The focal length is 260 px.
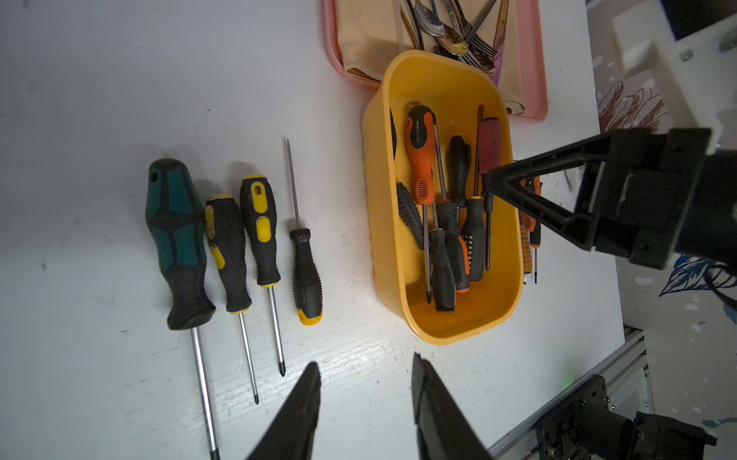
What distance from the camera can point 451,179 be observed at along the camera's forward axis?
1.038 feet

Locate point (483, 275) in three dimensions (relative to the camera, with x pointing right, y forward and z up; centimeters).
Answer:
(13.6, 30.1, -5.5)

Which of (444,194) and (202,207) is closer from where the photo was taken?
(202,207)

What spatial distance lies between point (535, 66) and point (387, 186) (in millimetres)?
396

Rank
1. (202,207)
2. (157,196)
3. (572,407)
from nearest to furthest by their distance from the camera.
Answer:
(157,196) → (202,207) → (572,407)

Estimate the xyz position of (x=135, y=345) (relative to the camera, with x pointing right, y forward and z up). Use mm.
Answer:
(-158, 176, -77)

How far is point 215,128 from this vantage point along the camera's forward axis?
20.7 centimetres

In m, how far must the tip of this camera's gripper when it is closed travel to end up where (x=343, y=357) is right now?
0.166

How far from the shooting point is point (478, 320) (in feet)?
0.849

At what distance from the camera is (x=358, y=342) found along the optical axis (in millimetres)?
253

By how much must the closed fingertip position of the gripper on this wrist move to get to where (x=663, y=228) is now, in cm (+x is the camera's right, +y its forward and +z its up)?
(13.7, 2.4, 4.9)

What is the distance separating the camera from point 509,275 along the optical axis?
283 millimetres

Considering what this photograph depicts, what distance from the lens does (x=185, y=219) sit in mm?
170

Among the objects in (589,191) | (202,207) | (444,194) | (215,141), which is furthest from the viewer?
(444,194)

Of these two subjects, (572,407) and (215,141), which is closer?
(215,141)

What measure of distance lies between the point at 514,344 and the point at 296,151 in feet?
1.229

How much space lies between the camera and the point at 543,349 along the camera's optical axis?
39.7 centimetres

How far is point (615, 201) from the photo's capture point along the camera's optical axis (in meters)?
0.133

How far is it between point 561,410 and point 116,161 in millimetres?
601

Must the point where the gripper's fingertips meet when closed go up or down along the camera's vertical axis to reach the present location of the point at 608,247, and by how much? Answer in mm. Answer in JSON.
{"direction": "up", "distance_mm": 39}

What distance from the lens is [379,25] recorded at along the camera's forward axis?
0.275 metres

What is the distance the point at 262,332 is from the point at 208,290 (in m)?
0.053

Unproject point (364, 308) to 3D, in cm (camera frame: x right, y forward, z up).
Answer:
(-0.2, 25.9, -7.8)

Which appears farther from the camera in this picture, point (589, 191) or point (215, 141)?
point (215, 141)

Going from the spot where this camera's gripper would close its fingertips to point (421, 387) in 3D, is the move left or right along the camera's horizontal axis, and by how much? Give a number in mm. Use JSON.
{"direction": "right", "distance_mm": 17}

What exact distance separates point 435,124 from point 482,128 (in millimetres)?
50

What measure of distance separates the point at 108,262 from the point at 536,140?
0.538 meters
